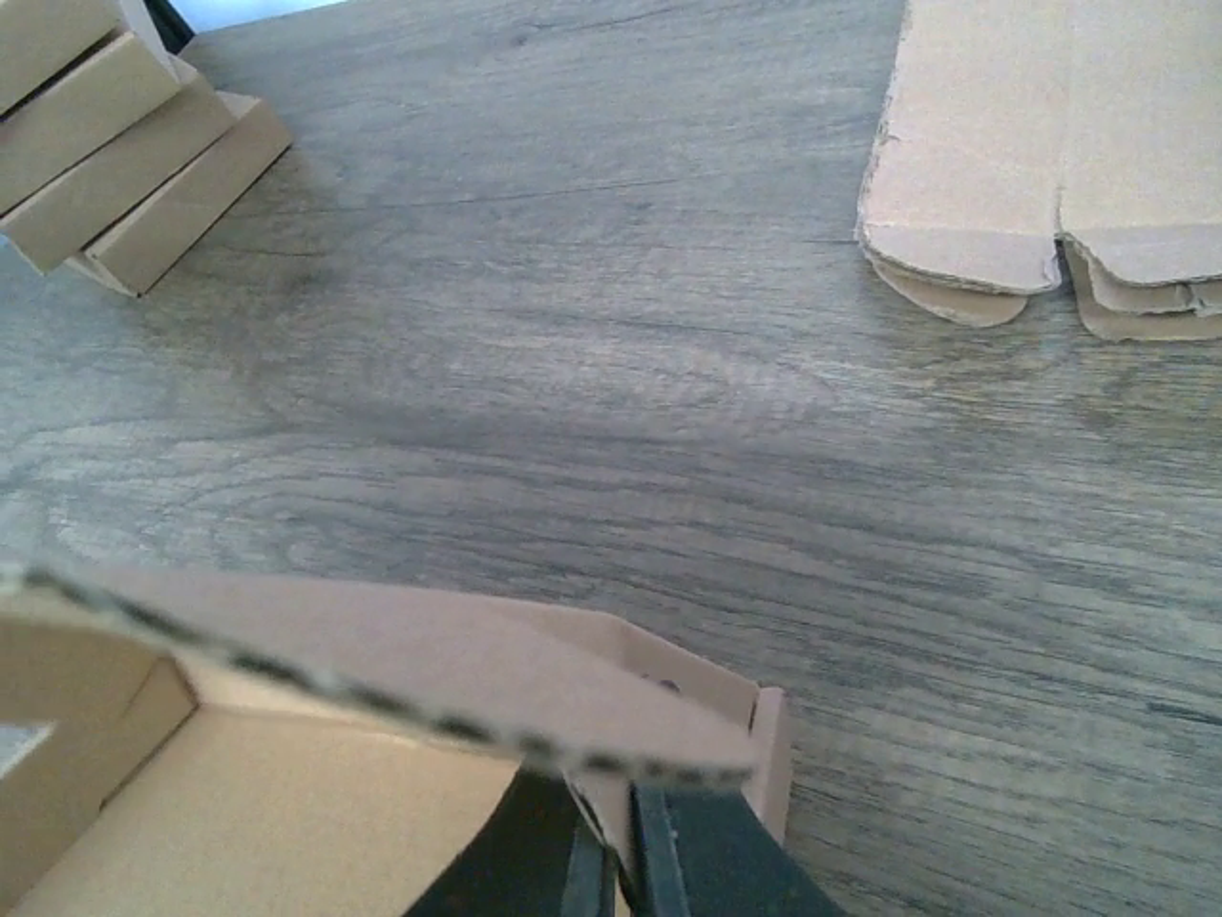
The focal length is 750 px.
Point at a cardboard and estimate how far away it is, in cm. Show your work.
Pixel: (142, 247)
Edge pixels: (107, 284), (266, 106)
Size in the image = √((266 − 107)² + (284 − 106)²) = 239 px
Physical size ≈ 13.7 cm
Depth = focal length × physical size ÷ size in the image = 750 × 13.7 ÷ 239 = 43.0 cm
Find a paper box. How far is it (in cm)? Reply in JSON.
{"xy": [121, 81], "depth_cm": 36.9}
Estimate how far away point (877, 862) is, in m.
0.17
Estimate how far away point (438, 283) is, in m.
0.33
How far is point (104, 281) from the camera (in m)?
0.43
